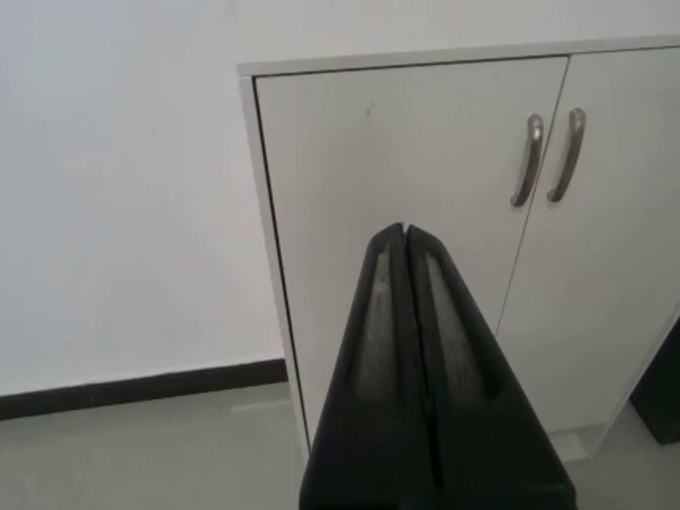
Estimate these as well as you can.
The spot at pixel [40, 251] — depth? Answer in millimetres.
806mm
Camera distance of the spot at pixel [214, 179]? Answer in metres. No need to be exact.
0.77m
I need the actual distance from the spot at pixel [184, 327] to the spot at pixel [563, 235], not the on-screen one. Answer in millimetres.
682mm
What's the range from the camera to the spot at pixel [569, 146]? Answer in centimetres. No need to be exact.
45cm
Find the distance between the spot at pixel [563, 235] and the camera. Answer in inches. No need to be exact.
21in
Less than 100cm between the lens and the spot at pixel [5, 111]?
Yep
